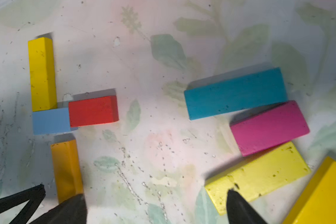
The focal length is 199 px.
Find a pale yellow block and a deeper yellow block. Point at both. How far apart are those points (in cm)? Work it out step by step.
Pale yellow block: at (258, 176), depth ≈ 18.3 cm
Deeper yellow block: at (324, 203), depth ≈ 16.7 cm
Offset in the image plane ≈ 5.0 cm
Depth offset = 18.3 − 16.7 = 1.6 cm
Distance = √(offset in the image plane² + depth offset²) = √(5.0² + 1.6²) = 5.2 cm
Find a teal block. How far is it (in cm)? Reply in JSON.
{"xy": [234, 92], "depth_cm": 19.0}
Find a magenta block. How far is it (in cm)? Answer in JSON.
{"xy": [269, 131], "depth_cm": 18.1}
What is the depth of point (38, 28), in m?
0.287
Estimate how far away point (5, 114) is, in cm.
30.3
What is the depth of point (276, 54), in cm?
19.3
